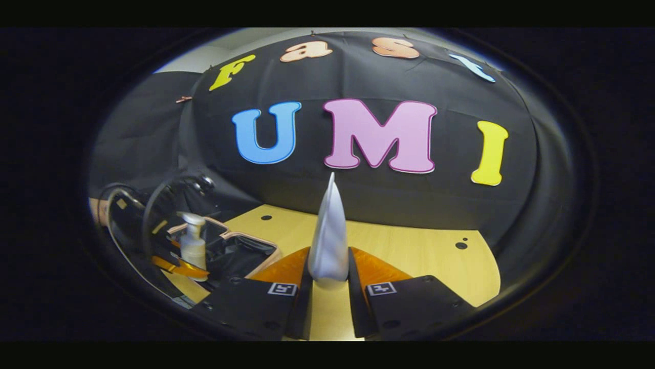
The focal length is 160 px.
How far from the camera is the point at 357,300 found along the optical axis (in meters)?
0.065

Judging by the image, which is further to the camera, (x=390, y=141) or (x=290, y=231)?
(x=290, y=231)

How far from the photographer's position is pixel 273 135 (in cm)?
54.9

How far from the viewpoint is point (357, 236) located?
55.5 centimetres

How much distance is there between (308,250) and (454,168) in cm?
54.7

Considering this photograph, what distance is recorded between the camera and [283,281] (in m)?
0.082

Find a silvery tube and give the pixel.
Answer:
[328, 241]

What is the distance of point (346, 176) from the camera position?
0.549 meters

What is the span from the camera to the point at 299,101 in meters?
0.450

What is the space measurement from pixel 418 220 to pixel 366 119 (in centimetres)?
47.3

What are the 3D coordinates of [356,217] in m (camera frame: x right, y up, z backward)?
(0.121, -0.098, -0.637)

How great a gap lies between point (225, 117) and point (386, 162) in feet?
2.366

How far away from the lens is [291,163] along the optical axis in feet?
1.938

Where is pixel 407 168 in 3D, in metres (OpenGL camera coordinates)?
(0.262, 0.104, -0.453)

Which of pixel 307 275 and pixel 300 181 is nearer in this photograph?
pixel 307 275

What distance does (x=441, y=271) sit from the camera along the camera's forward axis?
0.313 m

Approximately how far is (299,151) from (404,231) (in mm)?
540
